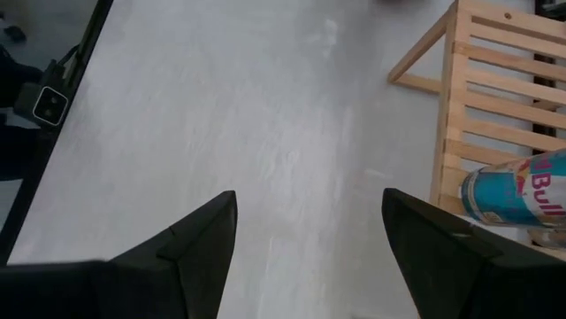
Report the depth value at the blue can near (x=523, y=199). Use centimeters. 19.5
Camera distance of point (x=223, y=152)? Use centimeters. 42.6
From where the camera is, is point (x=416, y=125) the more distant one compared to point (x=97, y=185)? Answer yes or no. Yes.
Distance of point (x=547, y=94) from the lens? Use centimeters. 29.3
